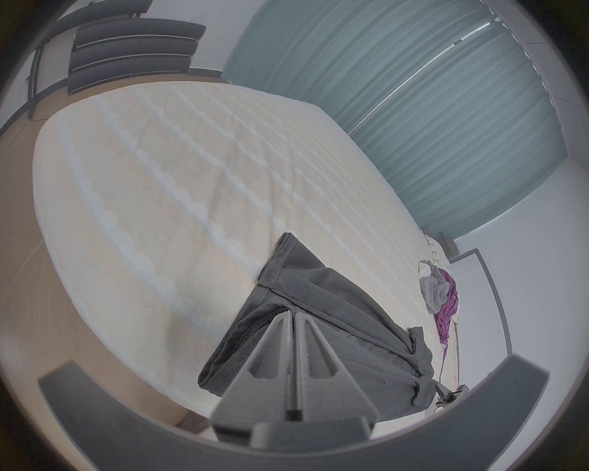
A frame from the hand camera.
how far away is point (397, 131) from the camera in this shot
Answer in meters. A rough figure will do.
Approximately 1.12 meters
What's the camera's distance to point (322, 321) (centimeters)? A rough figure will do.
Approximately 18 centimeters
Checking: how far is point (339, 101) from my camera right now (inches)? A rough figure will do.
Approximately 46 inches
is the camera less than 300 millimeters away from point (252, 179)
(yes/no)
Yes
